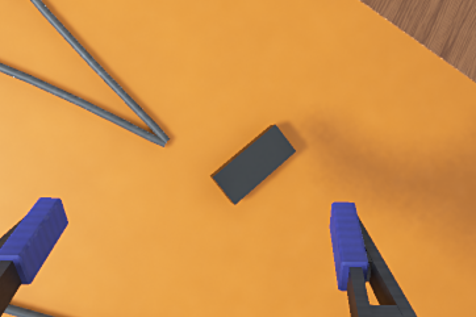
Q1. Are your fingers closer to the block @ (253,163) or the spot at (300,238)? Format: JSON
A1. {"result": "block @ (253,163)"}

